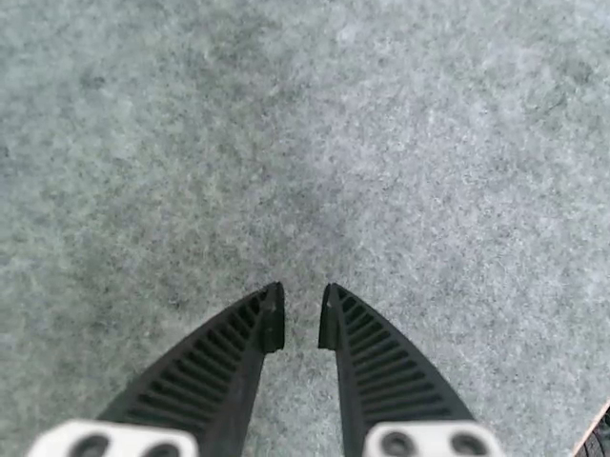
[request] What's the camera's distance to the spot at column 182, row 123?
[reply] 0.148 m
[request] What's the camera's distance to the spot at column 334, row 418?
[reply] 0.145 m
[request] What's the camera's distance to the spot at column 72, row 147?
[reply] 0.139 m
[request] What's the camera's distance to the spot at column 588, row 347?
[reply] 0.173 m
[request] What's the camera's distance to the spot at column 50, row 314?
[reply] 0.130 m
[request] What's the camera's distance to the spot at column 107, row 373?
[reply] 0.131 m
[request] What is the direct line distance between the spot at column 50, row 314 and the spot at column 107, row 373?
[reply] 0.025 m
